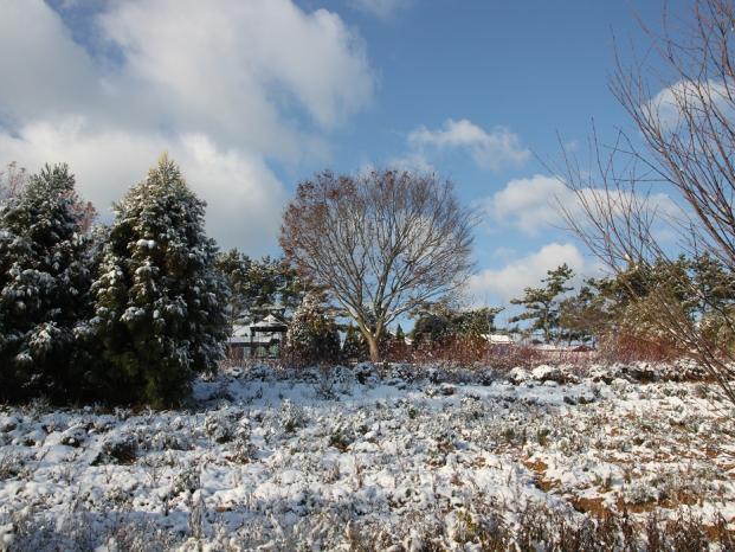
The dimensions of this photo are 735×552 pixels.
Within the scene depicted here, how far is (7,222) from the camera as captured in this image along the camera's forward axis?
8.66 m

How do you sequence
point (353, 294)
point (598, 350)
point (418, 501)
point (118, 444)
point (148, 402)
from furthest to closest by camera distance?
1. point (353, 294)
2. point (598, 350)
3. point (148, 402)
4. point (118, 444)
5. point (418, 501)

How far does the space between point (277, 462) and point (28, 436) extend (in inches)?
130

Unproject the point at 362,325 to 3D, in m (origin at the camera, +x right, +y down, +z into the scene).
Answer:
(-0.20, 2.12, 20.94)

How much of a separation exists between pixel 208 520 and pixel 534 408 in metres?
6.10

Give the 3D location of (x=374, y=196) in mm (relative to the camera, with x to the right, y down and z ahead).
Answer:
(308, -3425, 20857)

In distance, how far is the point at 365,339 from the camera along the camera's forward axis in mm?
22410

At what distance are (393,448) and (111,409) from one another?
4895mm

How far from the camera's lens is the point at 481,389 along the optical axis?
33.7 ft

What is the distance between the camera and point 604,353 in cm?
1463

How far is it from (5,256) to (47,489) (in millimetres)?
5412

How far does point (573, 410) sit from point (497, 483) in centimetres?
406

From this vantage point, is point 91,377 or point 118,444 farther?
point 91,377

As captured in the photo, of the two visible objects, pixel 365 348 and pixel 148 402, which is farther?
pixel 365 348

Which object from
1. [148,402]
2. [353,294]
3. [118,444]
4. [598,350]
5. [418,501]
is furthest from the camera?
[353,294]

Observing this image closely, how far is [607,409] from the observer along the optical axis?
8343 mm

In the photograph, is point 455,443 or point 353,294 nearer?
point 455,443

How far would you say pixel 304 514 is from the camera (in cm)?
445

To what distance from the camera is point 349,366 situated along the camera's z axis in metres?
14.8

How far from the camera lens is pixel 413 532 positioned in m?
3.69

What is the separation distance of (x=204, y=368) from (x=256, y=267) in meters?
24.2

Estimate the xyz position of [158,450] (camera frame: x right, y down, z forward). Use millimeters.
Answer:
(-2576, 2148, 6020)

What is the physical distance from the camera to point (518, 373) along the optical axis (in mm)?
11553
